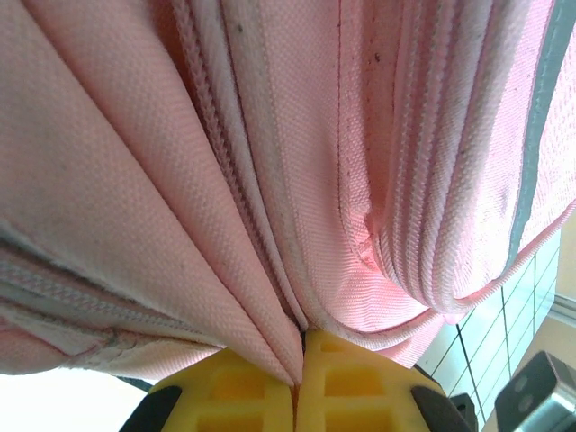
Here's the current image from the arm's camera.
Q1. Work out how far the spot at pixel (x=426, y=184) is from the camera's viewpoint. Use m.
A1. approx. 0.081m

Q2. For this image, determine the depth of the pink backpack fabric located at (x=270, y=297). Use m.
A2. approx. 0.070m

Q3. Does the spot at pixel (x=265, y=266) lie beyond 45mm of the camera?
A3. yes

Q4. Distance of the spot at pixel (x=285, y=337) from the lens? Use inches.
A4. approx. 2.9in

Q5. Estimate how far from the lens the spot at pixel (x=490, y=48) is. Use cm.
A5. approx. 6.5cm

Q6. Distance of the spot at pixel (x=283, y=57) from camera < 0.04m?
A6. no

